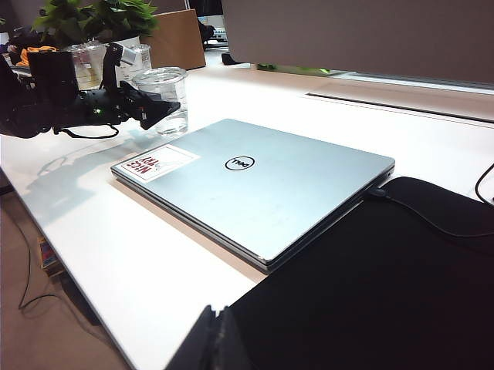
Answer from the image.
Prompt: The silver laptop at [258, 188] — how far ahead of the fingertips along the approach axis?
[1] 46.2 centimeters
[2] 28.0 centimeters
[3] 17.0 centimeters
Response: [2] 28.0 centimeters

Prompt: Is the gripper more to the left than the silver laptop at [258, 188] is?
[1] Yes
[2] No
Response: [1] Yes

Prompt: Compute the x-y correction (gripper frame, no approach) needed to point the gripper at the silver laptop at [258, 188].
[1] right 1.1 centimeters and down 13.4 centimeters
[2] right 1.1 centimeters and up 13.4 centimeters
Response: [1] right 1.1 centimeters and down 13.4 centimeters

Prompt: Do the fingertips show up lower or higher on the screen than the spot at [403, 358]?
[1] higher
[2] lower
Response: [1] higher

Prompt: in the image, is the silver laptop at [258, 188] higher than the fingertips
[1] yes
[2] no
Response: [1] yes

